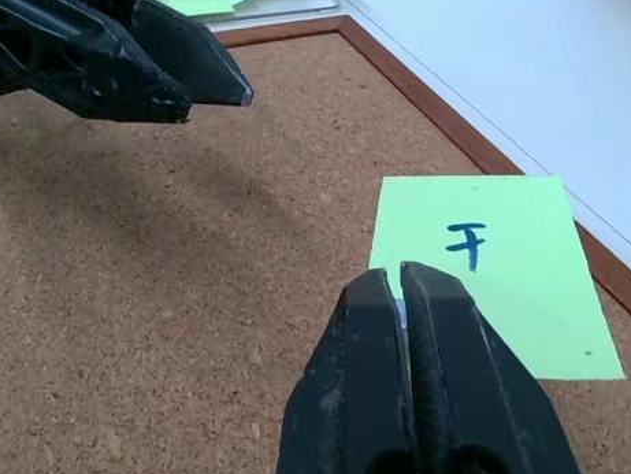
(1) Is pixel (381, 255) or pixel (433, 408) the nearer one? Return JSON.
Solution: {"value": "pixel (433, 408)"}
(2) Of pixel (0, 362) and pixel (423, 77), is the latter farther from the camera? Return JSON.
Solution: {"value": true}
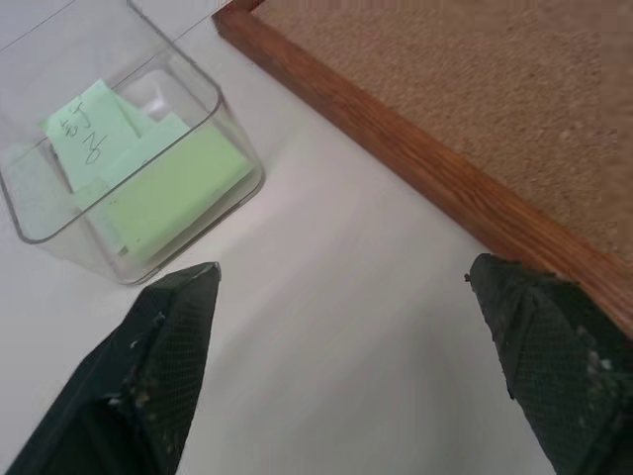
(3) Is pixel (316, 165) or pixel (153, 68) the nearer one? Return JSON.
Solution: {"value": "pixel (316, 165)"}
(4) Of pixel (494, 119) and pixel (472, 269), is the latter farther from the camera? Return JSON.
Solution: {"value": false}
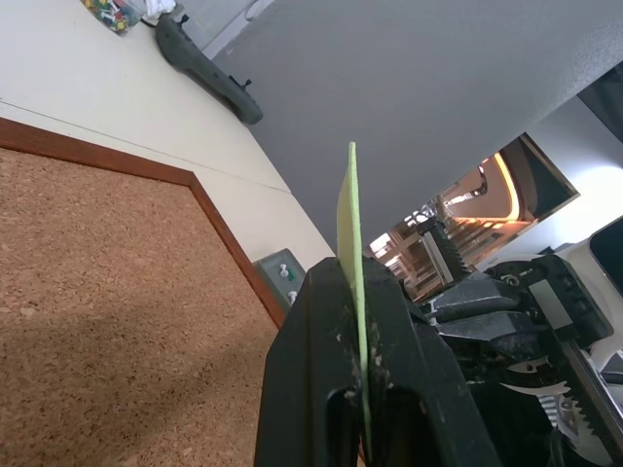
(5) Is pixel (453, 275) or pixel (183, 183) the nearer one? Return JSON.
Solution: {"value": "pixel (453, 275)"}
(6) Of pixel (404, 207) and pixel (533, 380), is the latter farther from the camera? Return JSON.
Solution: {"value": false}
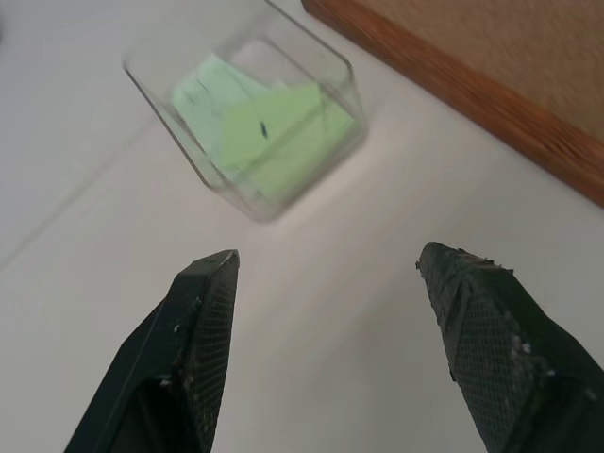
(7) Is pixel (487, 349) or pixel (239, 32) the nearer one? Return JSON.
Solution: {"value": "pixel (487, 349)"}
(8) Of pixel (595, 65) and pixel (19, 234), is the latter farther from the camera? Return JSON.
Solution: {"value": true}
